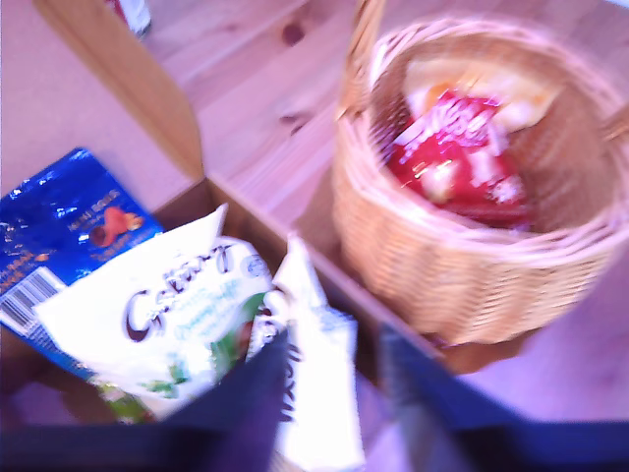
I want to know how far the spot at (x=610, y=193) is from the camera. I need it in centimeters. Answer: ~24.3 cm.
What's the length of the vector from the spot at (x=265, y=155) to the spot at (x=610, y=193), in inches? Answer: ~10.7 in.
